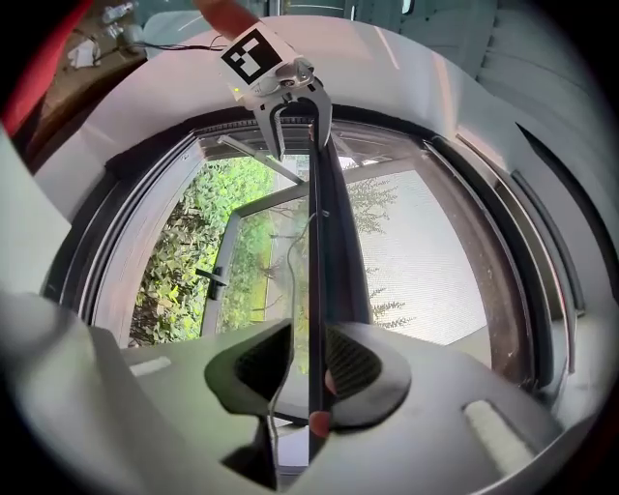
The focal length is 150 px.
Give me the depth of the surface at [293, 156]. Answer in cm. 44 centimeters, roughly.
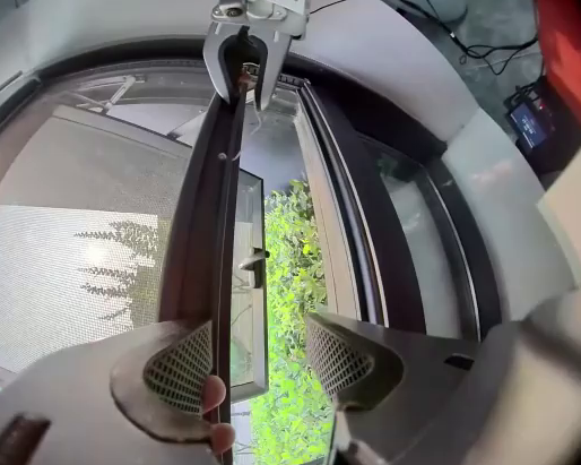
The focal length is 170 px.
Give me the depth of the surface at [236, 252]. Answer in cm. 49 centimeters, roughly.
